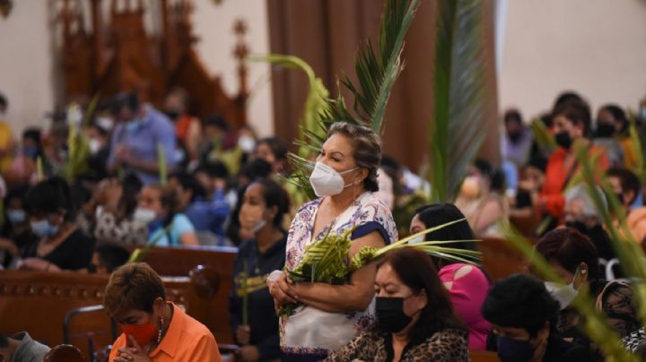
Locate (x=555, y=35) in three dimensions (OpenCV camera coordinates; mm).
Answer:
(2854, -1787, 24920)

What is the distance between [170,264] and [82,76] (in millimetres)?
17349

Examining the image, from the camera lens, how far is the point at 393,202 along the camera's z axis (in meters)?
13.5

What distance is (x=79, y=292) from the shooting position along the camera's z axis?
10654mm

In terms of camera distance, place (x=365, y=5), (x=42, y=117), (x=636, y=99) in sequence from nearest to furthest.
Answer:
(x=365, y=5)
(x=636, y=99)
(x=42, y=117)

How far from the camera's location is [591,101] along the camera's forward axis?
2413cm

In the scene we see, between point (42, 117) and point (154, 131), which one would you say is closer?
point (154, 131)

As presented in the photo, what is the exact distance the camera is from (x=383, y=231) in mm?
7719

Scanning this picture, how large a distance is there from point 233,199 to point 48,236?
4714 mm

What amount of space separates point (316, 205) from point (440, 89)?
344 cm

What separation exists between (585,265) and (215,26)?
21186 millimetres

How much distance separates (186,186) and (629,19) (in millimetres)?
9138

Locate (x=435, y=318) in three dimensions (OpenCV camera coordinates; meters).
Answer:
(0.38, 0.46, 6.82)

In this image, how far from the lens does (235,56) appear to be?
28.2 meters

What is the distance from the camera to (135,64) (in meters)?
29.0

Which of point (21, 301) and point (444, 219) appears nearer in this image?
point (444, 219)

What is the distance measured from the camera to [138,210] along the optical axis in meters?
14.2

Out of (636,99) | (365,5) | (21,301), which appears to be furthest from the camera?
(636,99)

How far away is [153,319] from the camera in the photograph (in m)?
7.55

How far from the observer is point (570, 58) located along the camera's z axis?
24.7 metres

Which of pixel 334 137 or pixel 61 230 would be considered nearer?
pixel 334 137

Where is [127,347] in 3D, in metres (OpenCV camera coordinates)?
(-0.73, 0.63, 7.64)

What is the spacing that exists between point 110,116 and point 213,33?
19.3 feet
